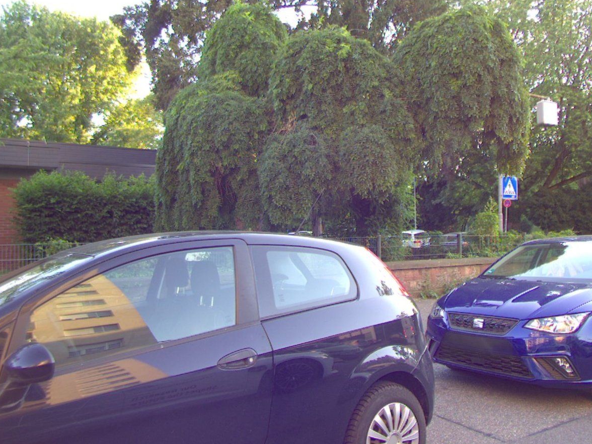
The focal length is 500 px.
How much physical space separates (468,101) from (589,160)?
28.5m

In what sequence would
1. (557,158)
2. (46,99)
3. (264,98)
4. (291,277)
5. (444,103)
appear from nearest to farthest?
(291,277), (444,103), (264,98), (557,158), (46,99)

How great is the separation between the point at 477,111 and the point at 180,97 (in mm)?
6162

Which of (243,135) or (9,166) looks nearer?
(243,135)

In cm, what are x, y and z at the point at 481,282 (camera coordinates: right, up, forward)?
(195, -61, 533)

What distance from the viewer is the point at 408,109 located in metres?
9.70

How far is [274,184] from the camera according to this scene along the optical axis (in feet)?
29.6

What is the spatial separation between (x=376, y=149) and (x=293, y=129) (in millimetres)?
1714

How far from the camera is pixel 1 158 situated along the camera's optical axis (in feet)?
46.9

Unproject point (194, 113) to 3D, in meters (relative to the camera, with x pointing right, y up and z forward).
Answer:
(-2.11, 2.14, 10.08)

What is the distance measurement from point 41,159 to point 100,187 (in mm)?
2474

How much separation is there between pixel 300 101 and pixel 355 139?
1457mm

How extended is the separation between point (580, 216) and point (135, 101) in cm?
3309

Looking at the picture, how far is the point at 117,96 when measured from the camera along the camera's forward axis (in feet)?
145

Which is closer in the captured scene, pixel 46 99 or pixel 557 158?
pixel 557 158

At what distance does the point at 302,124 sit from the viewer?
31.1ft

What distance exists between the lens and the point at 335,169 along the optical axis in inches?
373

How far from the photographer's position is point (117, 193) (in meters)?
14.2

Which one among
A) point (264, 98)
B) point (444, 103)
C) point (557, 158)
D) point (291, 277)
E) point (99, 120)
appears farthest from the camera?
point (99, 120)

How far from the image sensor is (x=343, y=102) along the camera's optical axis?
9590mm

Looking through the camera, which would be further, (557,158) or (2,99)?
(2,99)

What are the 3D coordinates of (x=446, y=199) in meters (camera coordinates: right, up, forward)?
(11.93, 1.72, 39.65)

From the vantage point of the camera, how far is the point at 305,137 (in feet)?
30.8
